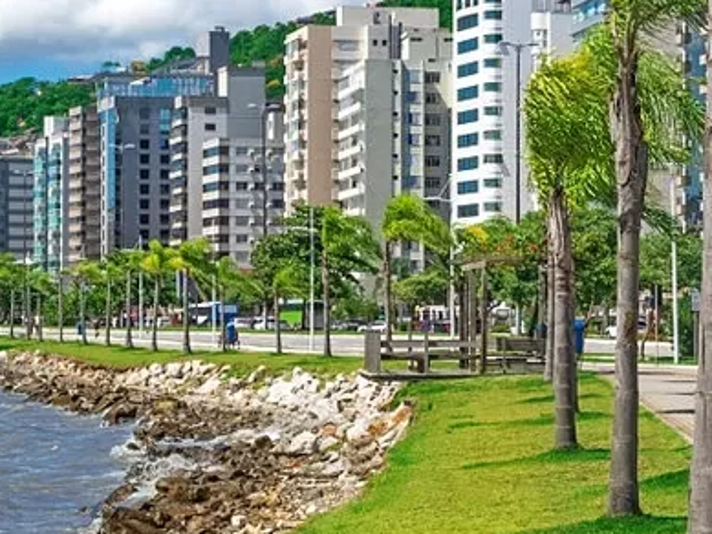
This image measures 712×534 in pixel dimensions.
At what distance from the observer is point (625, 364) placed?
803 inches

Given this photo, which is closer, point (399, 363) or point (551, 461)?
point (551, 461)

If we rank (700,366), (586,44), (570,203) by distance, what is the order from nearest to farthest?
(700,366) → (586,44) → (570,203)

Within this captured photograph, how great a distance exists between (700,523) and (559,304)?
19.0 meters

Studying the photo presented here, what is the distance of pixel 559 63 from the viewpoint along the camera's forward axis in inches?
1111

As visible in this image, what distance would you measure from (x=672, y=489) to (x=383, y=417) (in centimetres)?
2667

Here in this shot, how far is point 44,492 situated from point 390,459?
48.2 feet

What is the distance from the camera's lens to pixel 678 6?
20.4 metres

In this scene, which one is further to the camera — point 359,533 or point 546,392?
point 546,392

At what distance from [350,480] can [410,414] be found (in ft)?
34.5

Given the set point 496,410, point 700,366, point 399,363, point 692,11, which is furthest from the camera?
point 399,363

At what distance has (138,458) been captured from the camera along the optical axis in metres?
56.7

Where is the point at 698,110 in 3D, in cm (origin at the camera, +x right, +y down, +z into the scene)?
(468, -214, 2682)

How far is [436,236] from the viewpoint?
6557cm

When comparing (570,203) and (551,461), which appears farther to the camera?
(570,203)

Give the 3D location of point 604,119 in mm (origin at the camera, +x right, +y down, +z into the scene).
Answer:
(3559, -2106, 28178)

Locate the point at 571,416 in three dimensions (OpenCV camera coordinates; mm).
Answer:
(3134, 2171, 28779)

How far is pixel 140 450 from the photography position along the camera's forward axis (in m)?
59.6

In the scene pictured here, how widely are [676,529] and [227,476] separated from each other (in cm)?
2529

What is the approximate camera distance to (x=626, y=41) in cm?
2162

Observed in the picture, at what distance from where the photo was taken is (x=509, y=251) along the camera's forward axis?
60.7 metres

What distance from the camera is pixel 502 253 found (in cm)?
5985

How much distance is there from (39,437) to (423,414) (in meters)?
25.9
